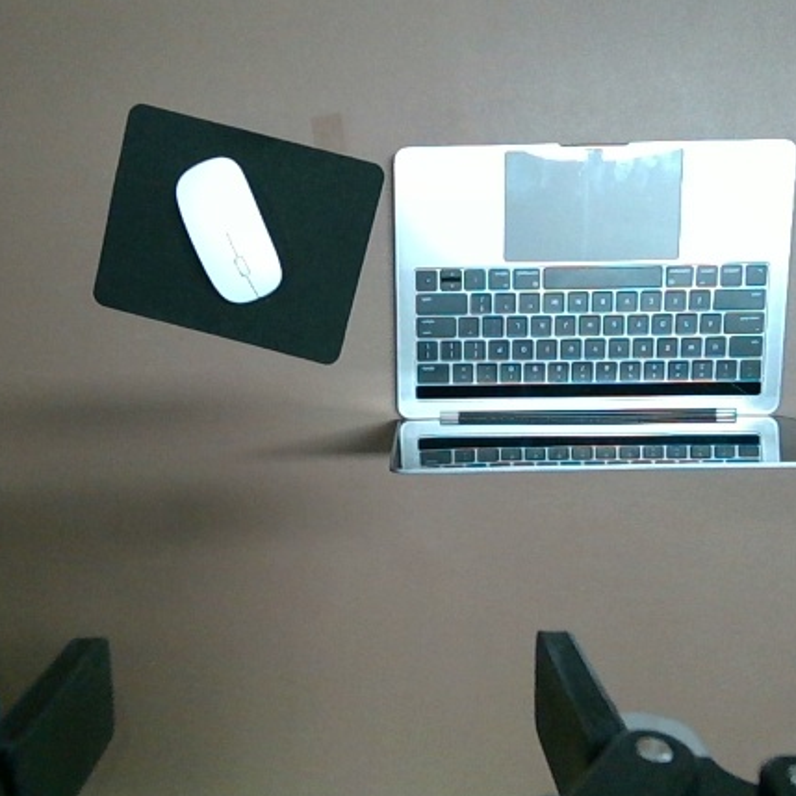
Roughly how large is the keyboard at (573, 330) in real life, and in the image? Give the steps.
Actual size ≈ 27.5 cm
Endpoints: (412, 332), (765, 328)
Apparent size = sqrt((765 - 412)^2 + (332 - 328)^2) = 353 px
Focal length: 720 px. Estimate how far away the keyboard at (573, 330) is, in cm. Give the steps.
Depth = focal length * actual size / apparent size = 720 * 27.5 / 353 = 56.1 cm
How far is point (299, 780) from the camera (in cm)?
64.0
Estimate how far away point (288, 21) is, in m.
0.541
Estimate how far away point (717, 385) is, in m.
0.566
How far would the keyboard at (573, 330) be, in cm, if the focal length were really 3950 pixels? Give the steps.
Depth = focal length * actual size / apparent size = 3950 * 27.5 / 353 = 307.7 cm
